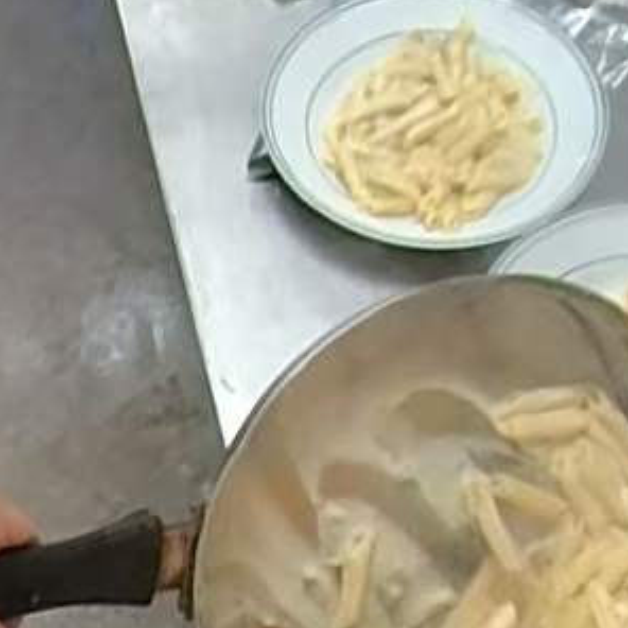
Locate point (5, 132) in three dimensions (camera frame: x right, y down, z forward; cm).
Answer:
(-50.6, -29.7, 193.0)

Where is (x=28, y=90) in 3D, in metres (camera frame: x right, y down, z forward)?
(-0.480, -0.376, 1.987)

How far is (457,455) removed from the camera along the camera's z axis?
553 mm

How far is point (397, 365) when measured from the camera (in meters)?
0.533

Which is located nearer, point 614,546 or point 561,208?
point 614,546

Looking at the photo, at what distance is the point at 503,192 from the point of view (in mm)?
786

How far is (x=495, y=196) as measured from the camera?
2.576 feet

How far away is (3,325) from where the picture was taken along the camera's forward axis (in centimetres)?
173.4

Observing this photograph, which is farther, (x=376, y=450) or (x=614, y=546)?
(x=614, y=546)

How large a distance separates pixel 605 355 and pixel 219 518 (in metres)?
0.203

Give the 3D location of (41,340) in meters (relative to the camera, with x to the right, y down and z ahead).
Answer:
(-0.406, 0.039, 1.741)

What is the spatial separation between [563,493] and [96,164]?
1.405 metres

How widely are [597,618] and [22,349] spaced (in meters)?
1.270

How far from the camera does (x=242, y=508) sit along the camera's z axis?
51.6 cm

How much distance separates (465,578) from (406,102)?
0.369m

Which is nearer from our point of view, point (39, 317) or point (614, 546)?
point (614, 546)

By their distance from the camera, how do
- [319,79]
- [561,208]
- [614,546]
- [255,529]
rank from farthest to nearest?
[319,79], [561,208], [614,546], [255,529]

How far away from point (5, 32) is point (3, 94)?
133 millimetres

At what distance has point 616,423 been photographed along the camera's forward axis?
1.909 ft

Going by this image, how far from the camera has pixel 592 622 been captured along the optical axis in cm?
58.0

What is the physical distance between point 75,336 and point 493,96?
1.060m

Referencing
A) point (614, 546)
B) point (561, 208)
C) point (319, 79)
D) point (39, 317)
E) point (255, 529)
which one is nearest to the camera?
point (255, 529)

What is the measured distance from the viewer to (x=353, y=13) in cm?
85.8
